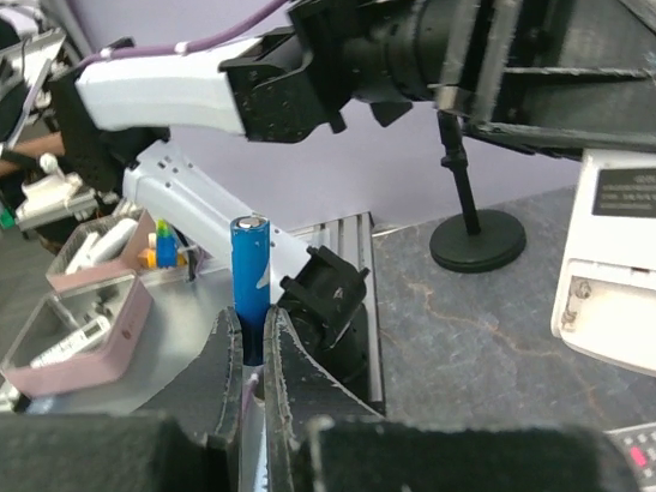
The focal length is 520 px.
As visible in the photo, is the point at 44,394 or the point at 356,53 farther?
the point at 44,394

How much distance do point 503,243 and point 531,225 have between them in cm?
6.4

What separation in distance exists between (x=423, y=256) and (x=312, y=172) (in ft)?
0.71

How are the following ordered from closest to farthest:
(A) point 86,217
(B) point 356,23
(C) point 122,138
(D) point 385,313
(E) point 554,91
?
(E) point 554,91
(B) point 356,23
(C) point 122,138
(D) point 385,313
(A) point 86,217

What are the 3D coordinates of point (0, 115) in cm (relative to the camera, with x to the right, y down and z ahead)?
(-40.1, -16.1, 59.1)

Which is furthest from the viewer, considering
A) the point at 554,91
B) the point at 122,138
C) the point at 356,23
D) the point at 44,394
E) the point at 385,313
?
the point at 44,394

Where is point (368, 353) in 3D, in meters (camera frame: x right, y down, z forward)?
(0.044, 0.121, 0.592)

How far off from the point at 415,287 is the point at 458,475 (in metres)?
0.64

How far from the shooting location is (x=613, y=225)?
194 mm

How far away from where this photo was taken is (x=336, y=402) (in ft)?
0.26

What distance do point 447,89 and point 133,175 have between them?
0.34 metres

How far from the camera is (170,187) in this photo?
476 mm

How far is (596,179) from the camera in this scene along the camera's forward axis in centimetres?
20.0

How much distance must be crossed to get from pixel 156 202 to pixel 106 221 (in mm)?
576

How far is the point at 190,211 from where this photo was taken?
477 millimetres

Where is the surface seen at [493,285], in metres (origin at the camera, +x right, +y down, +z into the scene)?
(0.189, 0.046, 0.627)

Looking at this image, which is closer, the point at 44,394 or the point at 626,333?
the point at 626,333

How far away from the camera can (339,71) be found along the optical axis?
31.6 centimetres

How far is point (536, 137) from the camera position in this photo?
204mm

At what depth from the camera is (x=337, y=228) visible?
2.698 feet

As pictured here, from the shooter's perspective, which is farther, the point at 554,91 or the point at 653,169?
the point at 554,91

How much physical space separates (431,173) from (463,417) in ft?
1.29

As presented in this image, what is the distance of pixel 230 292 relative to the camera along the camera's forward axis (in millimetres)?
771
